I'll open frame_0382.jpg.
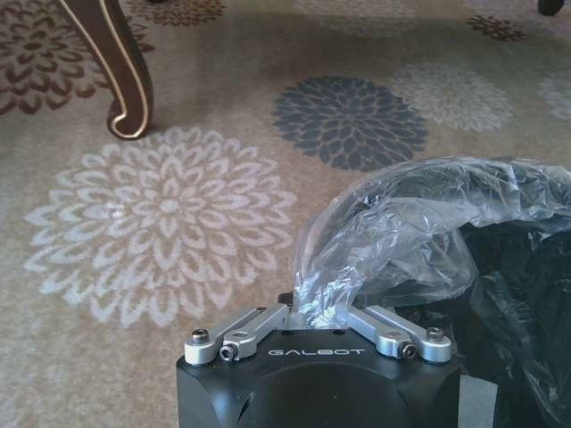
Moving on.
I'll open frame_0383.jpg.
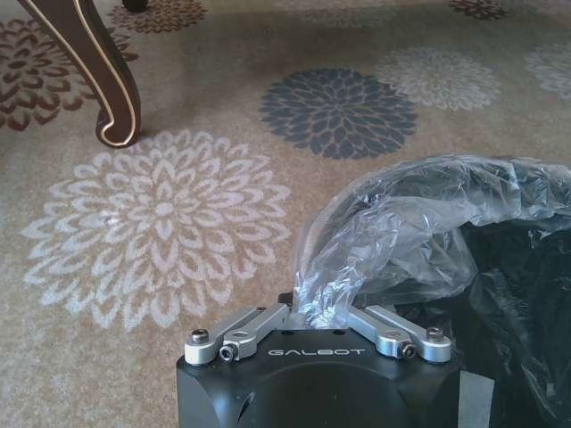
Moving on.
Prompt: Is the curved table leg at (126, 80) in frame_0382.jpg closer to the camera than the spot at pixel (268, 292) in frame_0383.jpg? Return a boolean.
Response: false

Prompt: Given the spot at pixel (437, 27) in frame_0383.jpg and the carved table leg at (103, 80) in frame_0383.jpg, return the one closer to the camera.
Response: the carved table leg at (103, 80) in frame_0383.jpg

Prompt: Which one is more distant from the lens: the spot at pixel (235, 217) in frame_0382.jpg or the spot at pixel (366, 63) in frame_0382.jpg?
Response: the spot at pixel (366, 63) in frame_0382.jpg

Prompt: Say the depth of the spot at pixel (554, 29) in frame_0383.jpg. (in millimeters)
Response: around 1189 mm

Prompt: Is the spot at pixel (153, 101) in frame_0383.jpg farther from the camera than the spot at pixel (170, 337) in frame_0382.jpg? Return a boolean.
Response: true

